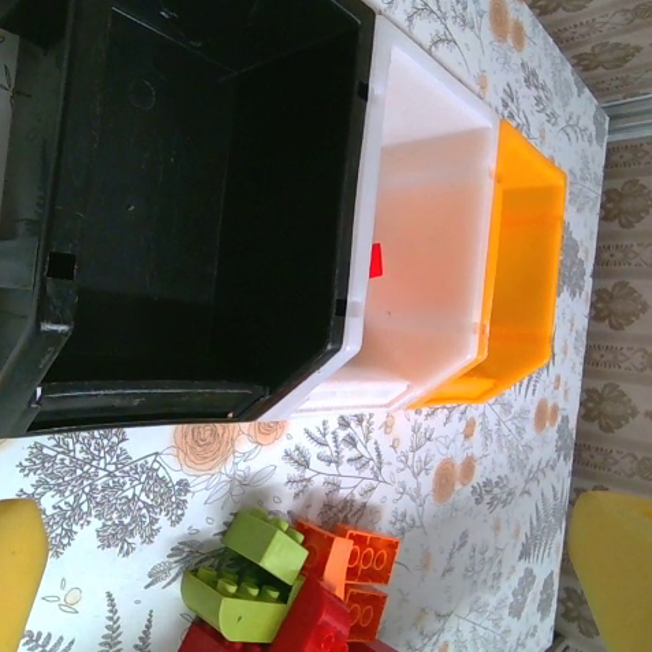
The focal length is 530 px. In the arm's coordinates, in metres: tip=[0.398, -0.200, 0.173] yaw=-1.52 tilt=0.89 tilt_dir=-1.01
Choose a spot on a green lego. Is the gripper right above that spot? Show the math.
Green lego: pixel (263, 539)
Going straight down, the gripper lands at: (47, 419)
Gap right in the picture ≈ 0.107 m
Gap up in the picture ≈ -0.084 m
Picture right, in the arm's axes = (cos(yaw), sin(yaw)) = (cos(-1.52), sin(-1.52)) = (0.051, -0.999)
Picture up, in the arm's axes = (-sin(yaw), cos(yaw)) = (0.999, 0.051)
Move = gap right × picture right + gap up × picture up = 0.107 × (0.051, -0.999) + (-0.084) × (0.999, 0.051) = (-0.078, -0.111) m
Target = tip + move = (0.398, -0.200) + (-0.078, -0.111) = (0.320, -0.311) m
Distance to move = √((-0.078)² + (-0.111)²) = 0.136 m
Lined up (within 0.02 m)? 0.136 ≥ 0.02, so no
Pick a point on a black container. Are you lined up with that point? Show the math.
Black container: pixel (166, 268)
Going straight down, the gripper lands at: (47, 419)
Gap right in the picture ≈ 0.068 m
Gap up in the picture ≈ 0.052 m
Picture right, in the arm's axes = (cos(yaw), sin(yaw)) = (cos(-1.52), sin(-1.52)) = (0.051, -0.999)
Picture up, in the arm's axes = (-sin(yaw), cos(yaw)) = (0.999, 0.051)
Move = gap right × picture right + gap up × picture up = 0.068 × (0.051, -0.999) + 0.052 × (0.999, 0.051) = (0.055, -0.065) m
Target = tip + move = (0.398, -0.200) + (0.055, -0.065) = (0.453, -0.265) m
Distance to move = √(0.055² + (-0.065)²) = 0.085 m
Lined up (within 0.02 m)? 0.085 ≥ 0.02, so no
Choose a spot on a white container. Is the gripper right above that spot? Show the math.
White container: pixel (431, 142)
Going straight down, the gripper lands at: (47, 419)
Gap right in the picture ≈ 0.224 m
Gap up in the picture ≈ 0.128 m
Picture right, in the arm's axes = (cos(yaw), sin(yaw)) = (cos(-1.52), sin(-1.52)) = (0.051, -0.999)
Picture up, in the arm's axes = (-sin(yaw), cos(yaw)) = (0.999, 0.051)
Move = gap right × picture right + gap up × picture up = 0.224 × (0.051, -0.999) + 0.128 × (0.999, 0.051) = (0.139, -0.217) m
Target = tip + move = (0.398, -0.200) + (0.139, -0.217) = (0.537, -0.417) m
Distance to move = √(0.139² + (-0.217)²) = 0.258 m
Lined up (within 0.02 m)? 0.258 ≥ 0.02, so no
